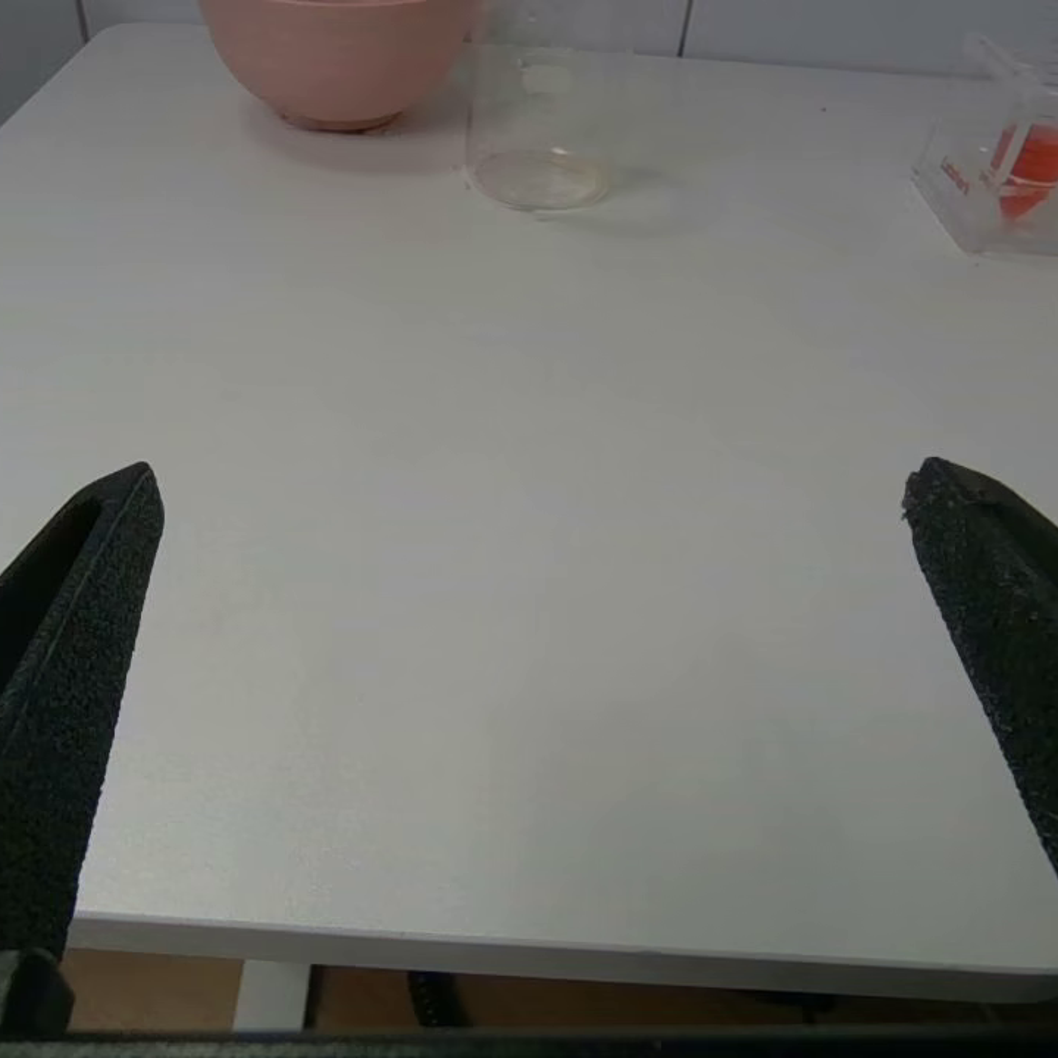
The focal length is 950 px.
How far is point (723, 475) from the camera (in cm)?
32.3
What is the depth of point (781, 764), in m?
0.244
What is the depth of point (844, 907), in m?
0.217
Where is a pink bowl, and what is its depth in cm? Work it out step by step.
Pixel: (338, 60)
Edge pixels: (227, 65), (451, 65)
Size in the image = 451 − 227 = 224 px
Physical size ≈ 11.4 cm
Depth = focal length × physical size ÷ size in the image = 950 × 11.4 ÷ 224 = 48.3 cm
